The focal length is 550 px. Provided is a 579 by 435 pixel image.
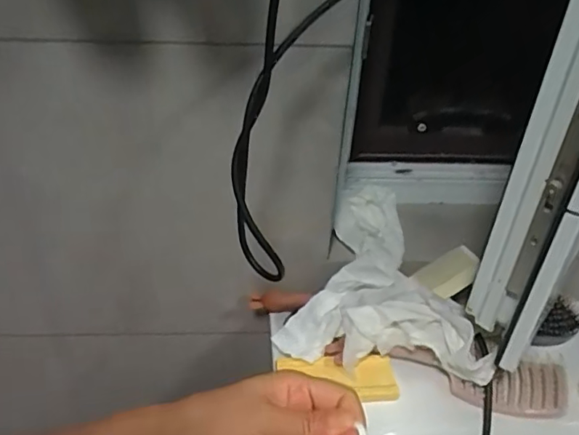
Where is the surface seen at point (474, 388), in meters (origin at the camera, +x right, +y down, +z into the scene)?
(0.201, 0.185, 0.597)

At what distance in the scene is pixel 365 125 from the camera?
2.509 feet

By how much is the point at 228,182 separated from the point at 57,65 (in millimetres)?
207

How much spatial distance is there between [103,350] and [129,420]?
1.449 feet

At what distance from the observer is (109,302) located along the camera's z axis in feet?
2.31

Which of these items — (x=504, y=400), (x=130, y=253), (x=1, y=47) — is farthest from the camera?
(x=130, y=253)

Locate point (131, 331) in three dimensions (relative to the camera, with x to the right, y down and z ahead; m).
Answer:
(-0.209, 0.151, 0.722)

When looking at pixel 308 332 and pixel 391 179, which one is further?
pixel 391 179

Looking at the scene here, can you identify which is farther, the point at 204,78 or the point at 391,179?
the point at 391,179

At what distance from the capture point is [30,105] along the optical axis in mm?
525

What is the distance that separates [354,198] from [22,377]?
0.51 metres

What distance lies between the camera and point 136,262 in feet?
2.22

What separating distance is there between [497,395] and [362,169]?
1.123ft

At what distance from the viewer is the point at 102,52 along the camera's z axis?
18.69 inches

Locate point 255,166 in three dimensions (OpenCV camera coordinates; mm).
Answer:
(-41, -61, 656)

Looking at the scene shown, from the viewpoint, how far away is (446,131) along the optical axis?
30.77 inches

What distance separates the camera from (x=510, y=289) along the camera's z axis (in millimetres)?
526

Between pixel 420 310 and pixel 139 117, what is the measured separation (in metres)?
0.36

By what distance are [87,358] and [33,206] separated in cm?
23.0

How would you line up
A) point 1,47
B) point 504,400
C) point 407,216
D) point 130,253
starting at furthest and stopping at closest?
point 407,216 > point 130,253 > point 504,400 > point 1,47

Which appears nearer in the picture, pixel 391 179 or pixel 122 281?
pixel 122 281

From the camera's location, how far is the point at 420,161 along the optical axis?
791 mm

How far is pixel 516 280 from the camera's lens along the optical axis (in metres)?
0.52
